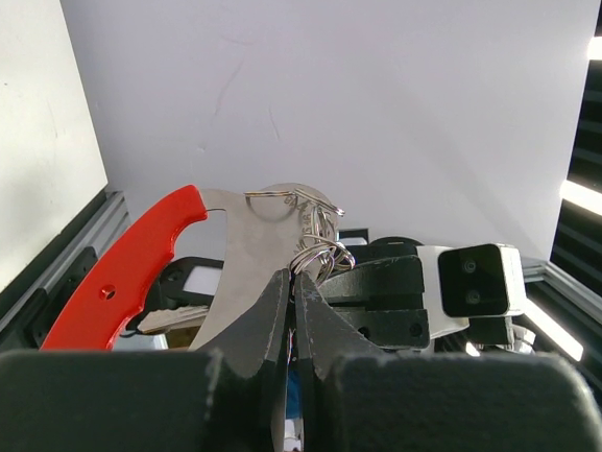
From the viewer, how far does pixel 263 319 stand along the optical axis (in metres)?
0.095

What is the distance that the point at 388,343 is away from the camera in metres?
0.222

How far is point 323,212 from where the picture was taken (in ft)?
0.582

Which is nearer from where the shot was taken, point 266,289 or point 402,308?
point 266,289

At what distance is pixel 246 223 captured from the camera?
178 mm

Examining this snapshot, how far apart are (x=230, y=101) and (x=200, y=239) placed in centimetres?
28.4

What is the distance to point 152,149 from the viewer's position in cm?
74.1

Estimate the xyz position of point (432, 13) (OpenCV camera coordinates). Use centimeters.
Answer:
(23.0, -37.2, 71.6)

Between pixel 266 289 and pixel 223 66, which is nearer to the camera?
pixel 266 289

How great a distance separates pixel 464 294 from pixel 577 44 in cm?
78.0

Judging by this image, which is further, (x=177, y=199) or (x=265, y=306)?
(x=177, y=199)

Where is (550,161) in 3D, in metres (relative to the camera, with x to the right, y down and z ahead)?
(0.527, -0.137, 0.867)

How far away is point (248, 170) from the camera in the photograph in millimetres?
783

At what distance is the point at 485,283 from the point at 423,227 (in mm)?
667

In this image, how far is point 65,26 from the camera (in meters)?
0.602

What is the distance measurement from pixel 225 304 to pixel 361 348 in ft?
0.315

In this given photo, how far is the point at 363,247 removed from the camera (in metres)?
0.242
